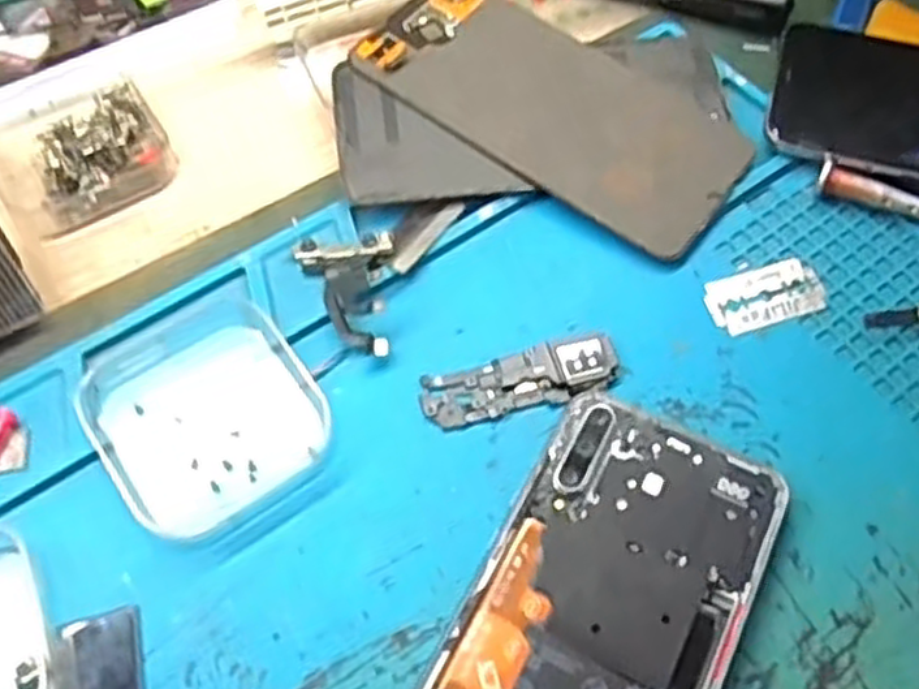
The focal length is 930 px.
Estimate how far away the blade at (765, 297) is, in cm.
32.5
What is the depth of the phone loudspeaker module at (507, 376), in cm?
30.3
